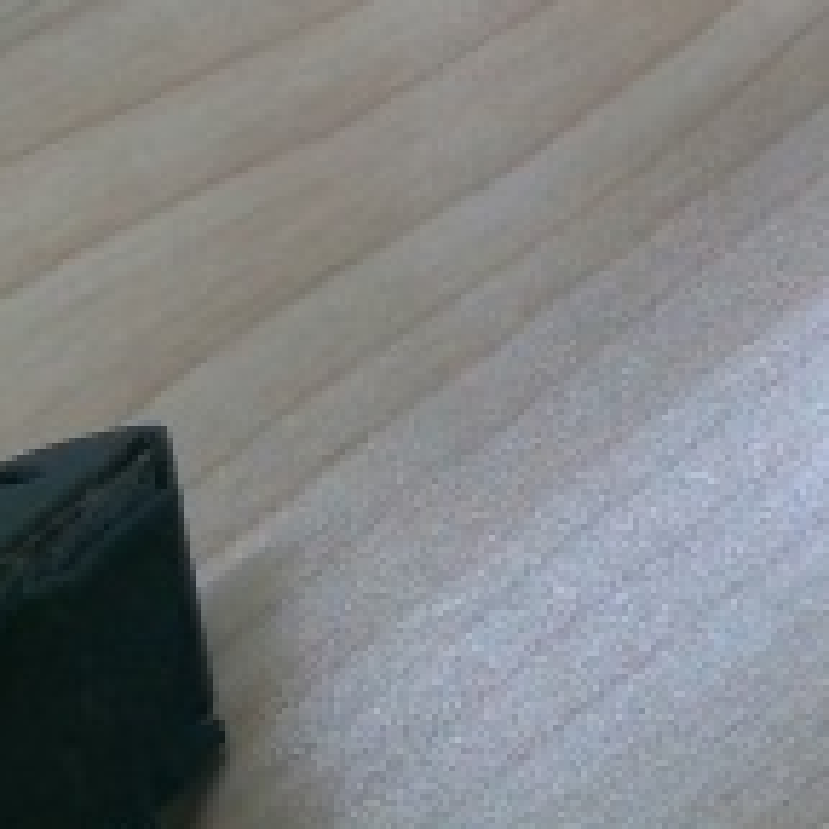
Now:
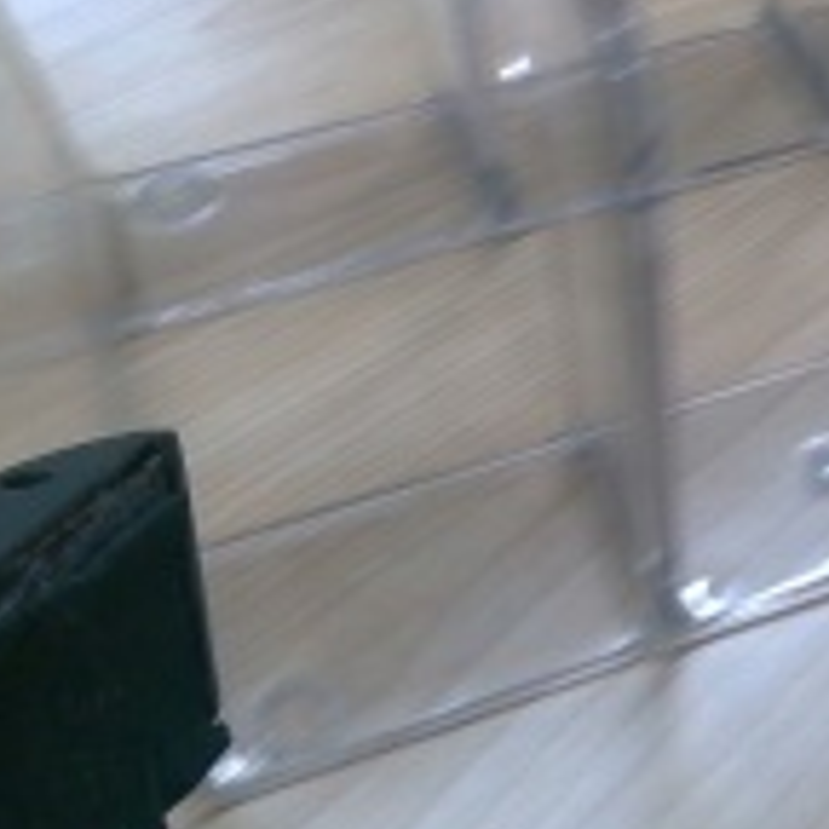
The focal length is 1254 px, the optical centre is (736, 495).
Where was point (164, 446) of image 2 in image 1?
on the gripper
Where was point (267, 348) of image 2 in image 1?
out of view
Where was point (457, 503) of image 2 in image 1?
out of view
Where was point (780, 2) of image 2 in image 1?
out of view
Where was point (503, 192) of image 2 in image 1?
out of view
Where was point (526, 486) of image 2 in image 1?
out of view
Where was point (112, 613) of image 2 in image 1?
on the gripper
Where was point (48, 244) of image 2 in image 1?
out of view
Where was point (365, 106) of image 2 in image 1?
out of view
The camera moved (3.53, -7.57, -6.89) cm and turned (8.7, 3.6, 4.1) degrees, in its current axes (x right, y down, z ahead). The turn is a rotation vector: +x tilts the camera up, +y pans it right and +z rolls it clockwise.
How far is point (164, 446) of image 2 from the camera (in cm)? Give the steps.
In image 1: it moves with the camera, so can't triangulate
Depth by eye ≈ 8.7 cm
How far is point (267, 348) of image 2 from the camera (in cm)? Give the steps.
In image 1: out of view, so can't triangulate
Depth by eye ≈ 24.3 cm
